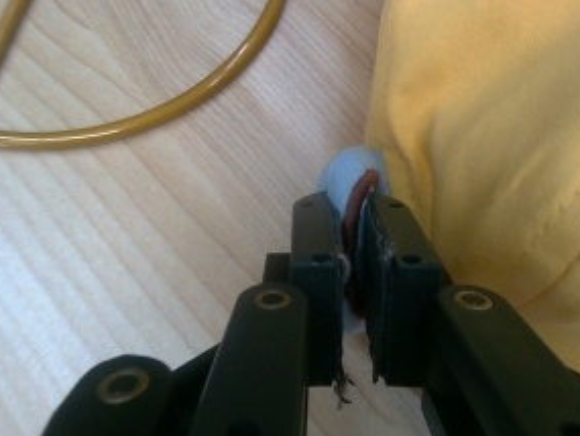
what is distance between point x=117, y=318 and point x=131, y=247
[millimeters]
That's roughly 21 mm.
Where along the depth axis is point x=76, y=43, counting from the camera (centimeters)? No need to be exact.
Its depth is about 14 cm.
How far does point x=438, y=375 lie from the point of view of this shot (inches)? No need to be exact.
Somewhere near 3 in.
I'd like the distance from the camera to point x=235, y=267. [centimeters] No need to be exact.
13 cm from the camera.
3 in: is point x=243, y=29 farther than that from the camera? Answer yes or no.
Yes
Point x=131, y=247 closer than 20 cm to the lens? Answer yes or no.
Yes
